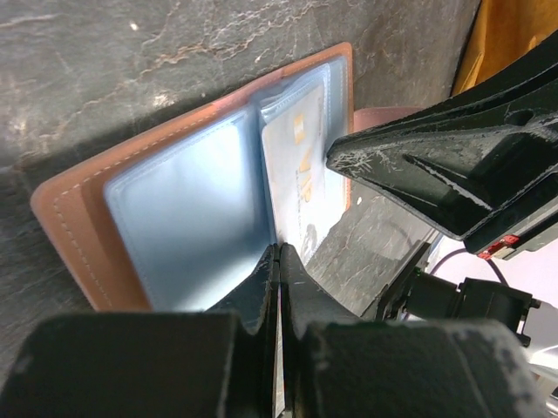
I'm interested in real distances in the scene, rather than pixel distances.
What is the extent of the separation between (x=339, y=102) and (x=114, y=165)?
0.12 m

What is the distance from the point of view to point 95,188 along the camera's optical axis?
89 millimetres

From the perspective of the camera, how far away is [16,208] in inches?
3.12

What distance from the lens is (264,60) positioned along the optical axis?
131 millimetres

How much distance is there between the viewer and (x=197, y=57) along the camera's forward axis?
0.11 metres

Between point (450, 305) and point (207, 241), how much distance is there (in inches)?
16.08

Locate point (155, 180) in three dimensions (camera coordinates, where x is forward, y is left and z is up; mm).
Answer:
(101, 38, 9)

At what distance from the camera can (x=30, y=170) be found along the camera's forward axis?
0.08m

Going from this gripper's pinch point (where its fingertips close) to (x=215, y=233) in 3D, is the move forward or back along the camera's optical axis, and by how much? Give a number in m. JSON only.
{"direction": "back", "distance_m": 0.021}

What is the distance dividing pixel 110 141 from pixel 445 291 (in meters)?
0.46

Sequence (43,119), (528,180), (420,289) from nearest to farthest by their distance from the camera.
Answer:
(43,119) → (528,180) → (420,289)

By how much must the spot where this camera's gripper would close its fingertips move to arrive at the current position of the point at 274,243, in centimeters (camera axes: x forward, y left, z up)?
(0.2, 0.2, 0.5)

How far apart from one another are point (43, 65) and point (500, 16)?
0.45m

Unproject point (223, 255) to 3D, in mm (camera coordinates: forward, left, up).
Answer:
(135, 24, -18)

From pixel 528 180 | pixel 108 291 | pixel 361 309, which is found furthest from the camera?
pixel 361 309

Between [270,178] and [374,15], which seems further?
[374,15]

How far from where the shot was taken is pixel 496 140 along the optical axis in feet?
0.49

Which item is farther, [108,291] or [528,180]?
[528,180]

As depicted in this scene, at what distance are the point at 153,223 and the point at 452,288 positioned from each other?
446 mm

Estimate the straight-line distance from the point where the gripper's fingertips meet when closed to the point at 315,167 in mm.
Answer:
46

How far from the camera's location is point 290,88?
0.13 metres

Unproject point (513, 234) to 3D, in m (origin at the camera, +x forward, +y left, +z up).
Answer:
(0.157, -0.106, -0.012)

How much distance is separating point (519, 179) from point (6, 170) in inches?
7.23

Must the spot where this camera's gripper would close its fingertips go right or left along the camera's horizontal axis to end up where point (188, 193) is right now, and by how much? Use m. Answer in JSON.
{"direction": "left", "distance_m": 0.029}

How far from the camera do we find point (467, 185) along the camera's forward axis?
162 mm

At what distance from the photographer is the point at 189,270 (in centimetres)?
12.2

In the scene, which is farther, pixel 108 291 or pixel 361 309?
pixel 361 309
